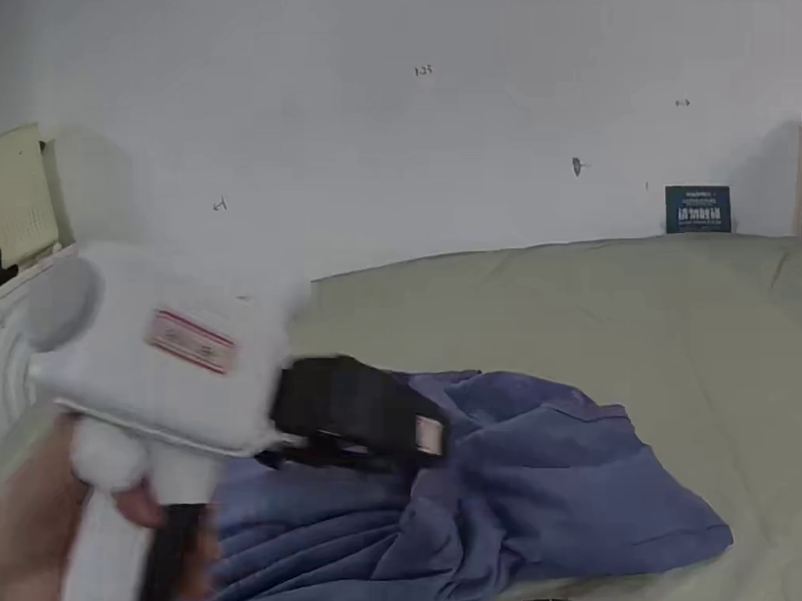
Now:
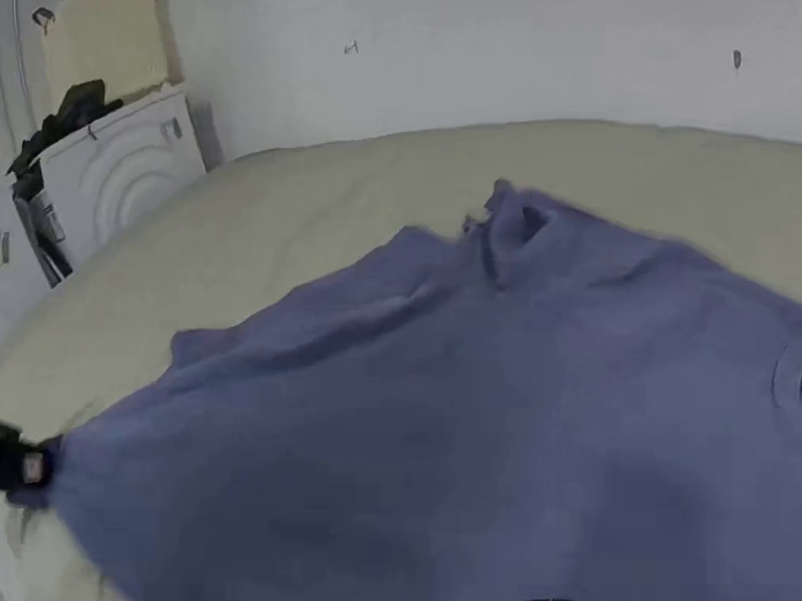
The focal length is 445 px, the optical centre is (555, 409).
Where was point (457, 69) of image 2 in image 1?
[318, 220]
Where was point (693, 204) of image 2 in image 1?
[522, 358]
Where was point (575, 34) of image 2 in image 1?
[422, 171]
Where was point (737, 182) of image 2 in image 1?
[571, 314]
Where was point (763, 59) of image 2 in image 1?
[602, 160]
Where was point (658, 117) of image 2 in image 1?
[510, 239]
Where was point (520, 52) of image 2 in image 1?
[374, 196]
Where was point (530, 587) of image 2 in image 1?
out of view
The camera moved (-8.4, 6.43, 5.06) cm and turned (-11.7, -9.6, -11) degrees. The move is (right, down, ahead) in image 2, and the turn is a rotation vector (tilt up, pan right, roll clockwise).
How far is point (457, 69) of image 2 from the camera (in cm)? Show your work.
Match in image 1: (318, 220)
Lens distortion: too large to triangulate
Estimated depth ≈ 87.1 cm
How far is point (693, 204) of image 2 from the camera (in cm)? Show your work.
Match in image 1: (522, 358)
Lens distortion: too large to triangulate
Estimated depth ≈ 44.5 cm
